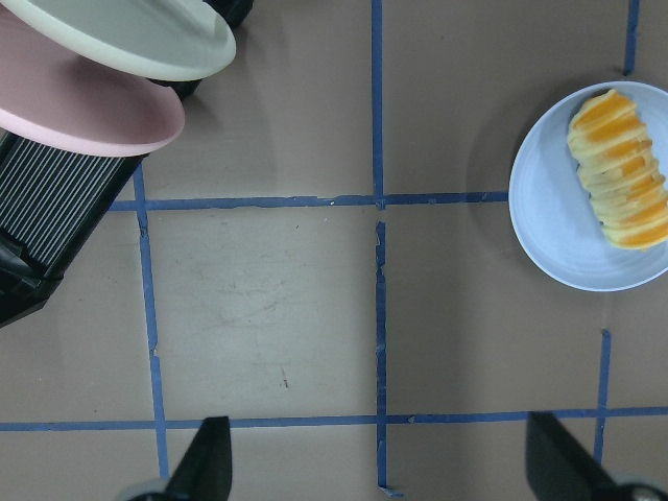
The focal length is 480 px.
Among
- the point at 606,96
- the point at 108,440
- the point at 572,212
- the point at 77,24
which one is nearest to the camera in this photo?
the point at 77,24

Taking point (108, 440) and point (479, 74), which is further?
point (108, 440)

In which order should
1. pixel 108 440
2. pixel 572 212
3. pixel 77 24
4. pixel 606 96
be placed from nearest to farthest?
pixel 77 24 < pixel 606 96 < pixel 572 212 < pixel 108 440

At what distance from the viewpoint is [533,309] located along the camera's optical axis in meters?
0.510

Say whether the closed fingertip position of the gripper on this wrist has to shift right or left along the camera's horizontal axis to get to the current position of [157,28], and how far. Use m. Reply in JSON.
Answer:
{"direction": "left", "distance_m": 0.152}

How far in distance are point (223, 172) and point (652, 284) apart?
46.0 centimetres

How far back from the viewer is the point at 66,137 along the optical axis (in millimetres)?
336

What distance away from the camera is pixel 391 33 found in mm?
461

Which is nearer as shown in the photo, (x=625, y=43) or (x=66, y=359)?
(x=625, y=43)

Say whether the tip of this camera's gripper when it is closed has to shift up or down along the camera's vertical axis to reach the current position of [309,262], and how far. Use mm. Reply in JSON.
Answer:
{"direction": "up", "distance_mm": 45}

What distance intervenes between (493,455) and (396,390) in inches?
5.30

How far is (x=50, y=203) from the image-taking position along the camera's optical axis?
1.515ft

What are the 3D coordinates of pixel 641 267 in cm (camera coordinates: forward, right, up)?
(48.9, 30.7, -1.8)

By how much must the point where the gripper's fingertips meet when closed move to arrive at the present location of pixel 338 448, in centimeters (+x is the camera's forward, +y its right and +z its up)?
(37.5, -1.2, -16.2)

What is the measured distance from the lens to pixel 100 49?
311mm

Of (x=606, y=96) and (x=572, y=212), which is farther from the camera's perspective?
(x=572, y=212)

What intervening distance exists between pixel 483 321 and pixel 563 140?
0.200 meters

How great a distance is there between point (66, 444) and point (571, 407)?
55.9 cm

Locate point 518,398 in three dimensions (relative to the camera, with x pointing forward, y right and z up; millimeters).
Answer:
(526, 196, -162)

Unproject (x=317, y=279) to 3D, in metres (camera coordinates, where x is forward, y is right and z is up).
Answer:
(0.502, -0.022, -0.031)

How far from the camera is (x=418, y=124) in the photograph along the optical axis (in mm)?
476

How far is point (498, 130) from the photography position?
47.9 centimetres

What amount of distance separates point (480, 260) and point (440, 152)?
4.66 inches

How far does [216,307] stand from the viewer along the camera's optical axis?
50.7 cm

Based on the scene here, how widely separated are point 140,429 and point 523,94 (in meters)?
0.534

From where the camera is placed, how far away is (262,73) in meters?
0.467

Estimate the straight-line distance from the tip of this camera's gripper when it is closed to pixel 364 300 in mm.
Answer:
346
